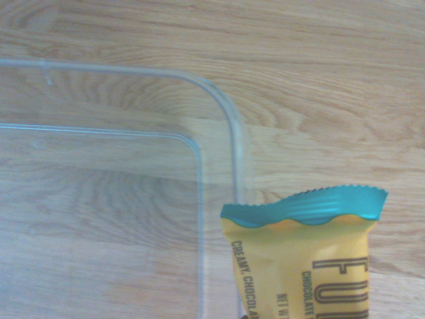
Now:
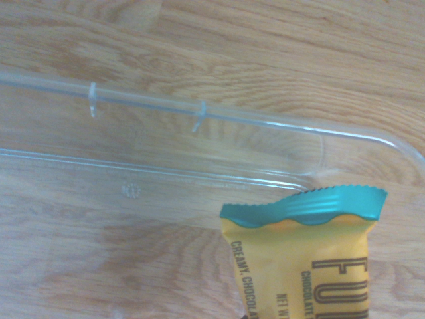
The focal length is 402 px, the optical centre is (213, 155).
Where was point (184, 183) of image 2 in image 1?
[80, 137]
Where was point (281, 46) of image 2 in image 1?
[157, 31]
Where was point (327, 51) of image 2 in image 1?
[195, 31]
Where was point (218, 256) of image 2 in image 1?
[109, 189]
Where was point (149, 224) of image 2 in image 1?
[54, 168]
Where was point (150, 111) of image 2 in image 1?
[52, 87]
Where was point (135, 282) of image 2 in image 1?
[44, 210]
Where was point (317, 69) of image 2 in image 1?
[187, 45]
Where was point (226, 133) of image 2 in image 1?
[113, 98]
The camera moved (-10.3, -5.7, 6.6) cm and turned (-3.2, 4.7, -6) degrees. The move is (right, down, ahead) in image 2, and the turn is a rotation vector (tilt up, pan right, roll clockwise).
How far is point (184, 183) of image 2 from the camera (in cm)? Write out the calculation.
Same point in image 1: (80, 137)
Lens distortion: small
Corrected for the turn = (80, 137) rotated by (3.2, -4.7, 6) degrees = (46, 97)
Shift in x = 46 - 184 = -138 px
Pixels from centre = 46 - 213 = -167 px
Depth = (focal length × move right - pixels from centre × move ahead) / shift = (402 × (-10.3) - (-167) × 6.6) / (-138) = (-4140.6 - (-1102.2)) / (-138) = -3038.4 / (-138) = 22.0 cm
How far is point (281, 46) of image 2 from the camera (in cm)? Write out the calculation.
Same point in image 1: (157, 31)
Lens distortion: small
Corrected for the turn = (157, 31) rotated by (3.2, -4.7, 6) degrees = (137, -3)
Shift in x = 137 - 281 = -144 px
Pixels from centre = 137 - 213 = -76 px
Depth = (focal length × move right - pixels from centre × move ahead) / shift = (402 × (-10.3) - (-76) × 6.6) / (-144) = (-4140.6 - (-501.6)) / (-144) = -3639 / (-144) = 25.3 cm
